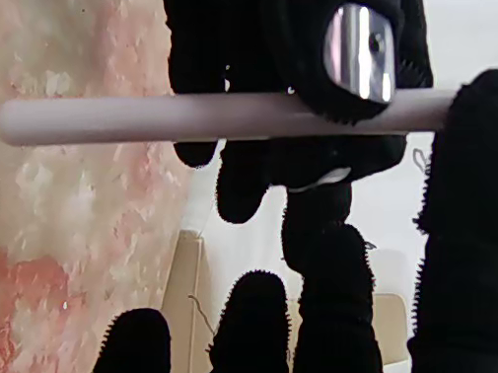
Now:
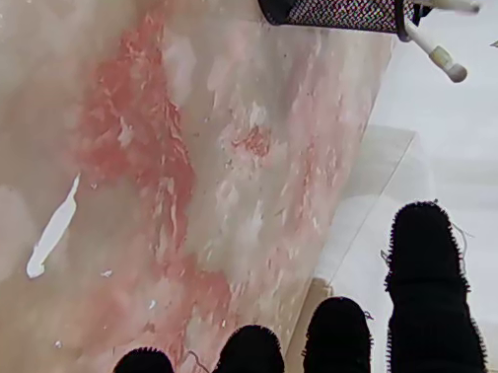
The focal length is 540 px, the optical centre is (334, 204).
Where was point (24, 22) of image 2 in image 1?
out of view
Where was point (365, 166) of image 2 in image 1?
hidden
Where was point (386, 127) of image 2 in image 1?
hidden
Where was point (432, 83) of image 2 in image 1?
hidden
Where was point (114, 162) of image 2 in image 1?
out of view
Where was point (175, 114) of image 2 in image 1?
out of view
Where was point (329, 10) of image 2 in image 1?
out of view
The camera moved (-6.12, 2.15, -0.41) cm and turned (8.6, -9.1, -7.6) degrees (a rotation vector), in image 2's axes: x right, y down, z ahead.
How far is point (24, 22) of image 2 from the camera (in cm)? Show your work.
In image 1: out of view, so can't triangulate
Depth ≈ 19.3 cm
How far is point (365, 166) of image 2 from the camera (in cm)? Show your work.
In image 1: hidden, so can't triangulate
Depth ≈ 70.6 cm
